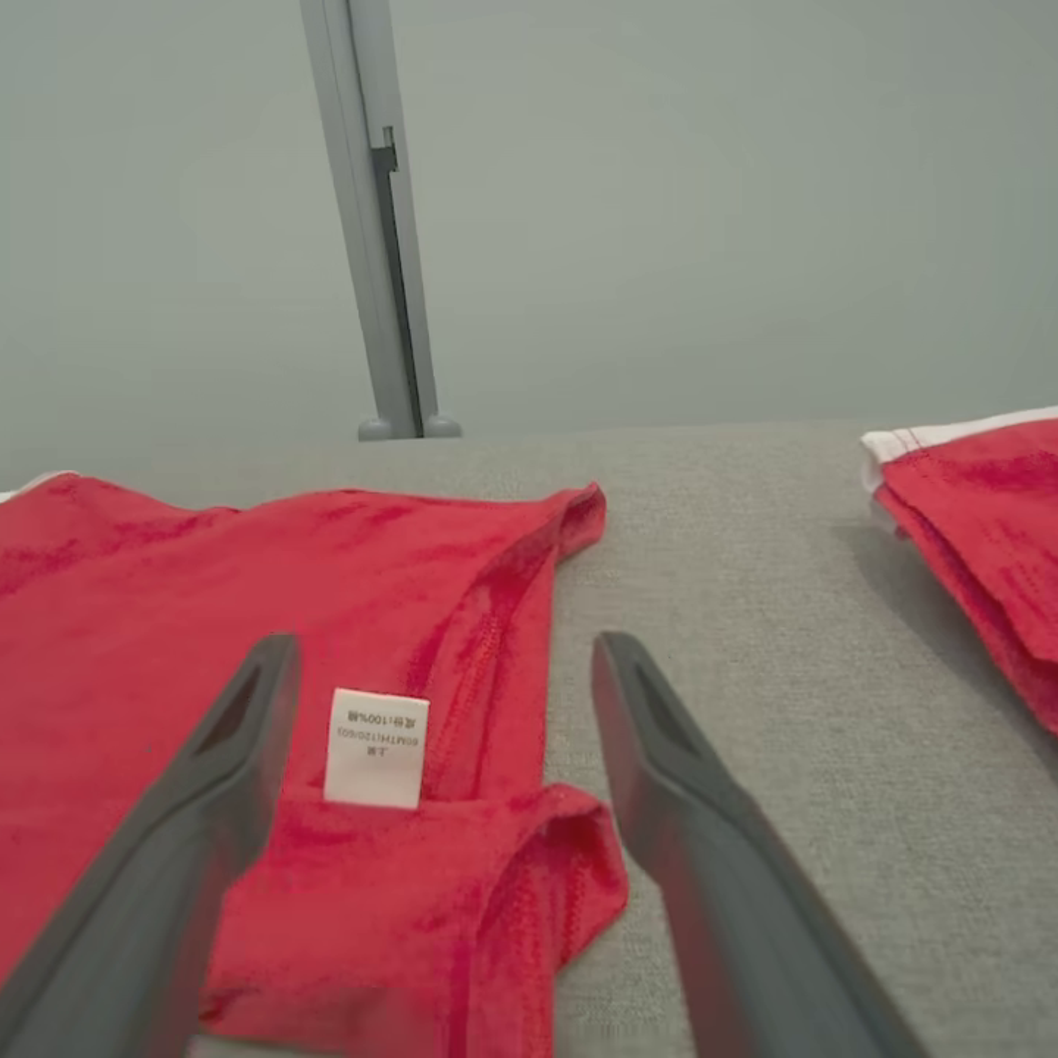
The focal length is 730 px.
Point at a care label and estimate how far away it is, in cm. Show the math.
Pixel: (375, 747)
Opposite edges: (328, 744), (423, 754)
Span in the image = sqrt((423 - 328)^2 + (754 - 744)^2) = 96 px
True span: about 2.5 cm
Distance = focal length * true span / span in the image = 730 * 2.5 / 96 = 19.0 cm
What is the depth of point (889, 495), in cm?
26.5
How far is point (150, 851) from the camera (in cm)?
6.9
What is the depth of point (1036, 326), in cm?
62.8
